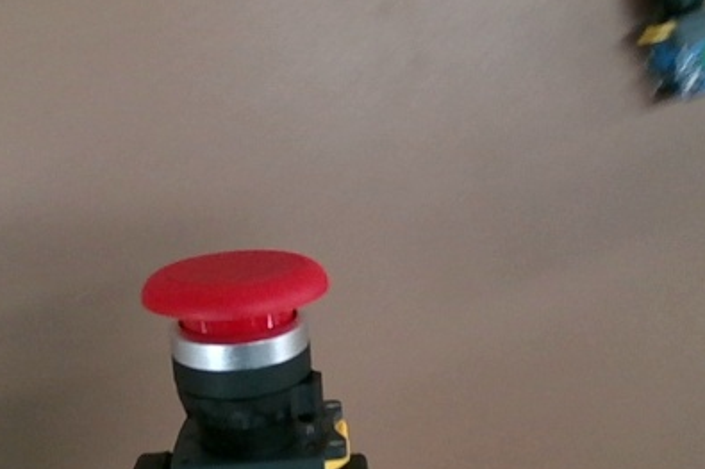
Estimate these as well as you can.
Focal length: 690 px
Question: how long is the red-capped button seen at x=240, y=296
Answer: 3.5 cm

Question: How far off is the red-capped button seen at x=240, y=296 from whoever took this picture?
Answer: 13.4 cm

